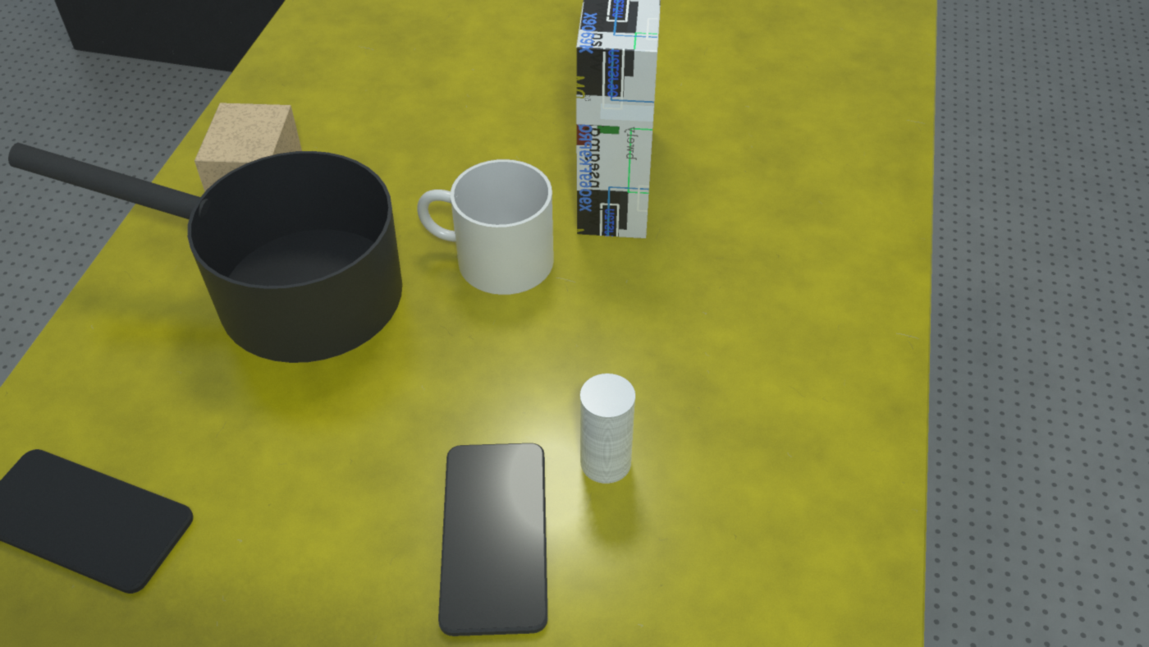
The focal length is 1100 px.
Measure how far the mug @ (498, 246) and the pot @ (276, 245) are from each other. Use cm.
Answer:
23.0
Is distance camera to the box @ (615, 115) smaller than 40 centimeters? Return a boolean.
Answer:
false
For the spot at pixel (201, 66) and the pot @ (276, 245), which is farther from the camera?
Answer:
spot at pixel (201, 66)
